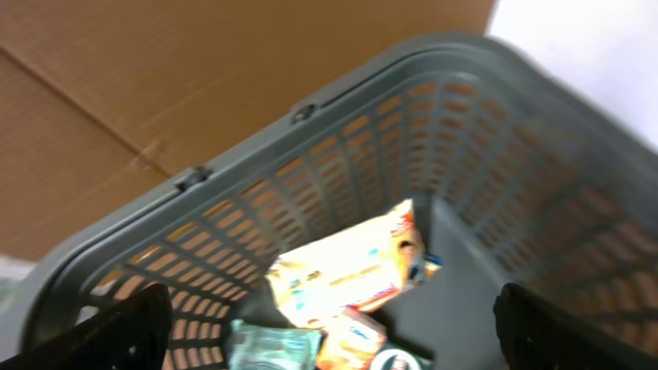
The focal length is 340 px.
Suppose the planner mirrors the frame horizontally. Which side, left or right, holds the shopping basket @ (444, 127)? Format: JSON
Answer: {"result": "left"}
If the gripper is at the image centre, which way, right or left, must it move in the image to reach the shopping basket @ (444, 127)? Format: JSON
Answer: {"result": "right"}
